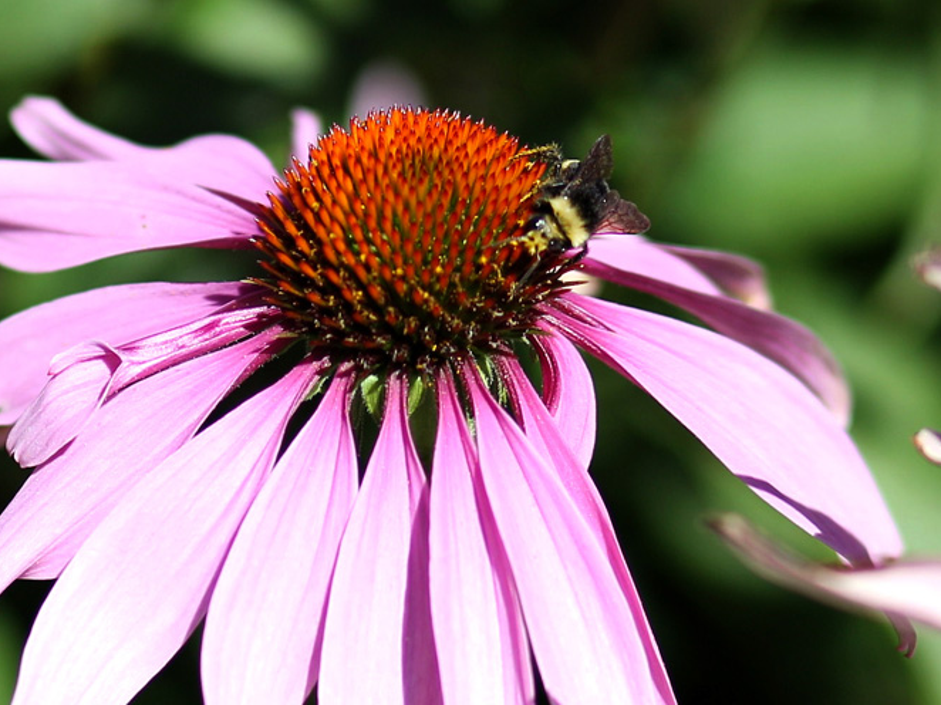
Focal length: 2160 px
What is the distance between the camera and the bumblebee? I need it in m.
The bumblebee lies at roughly 0.244m from the camera.

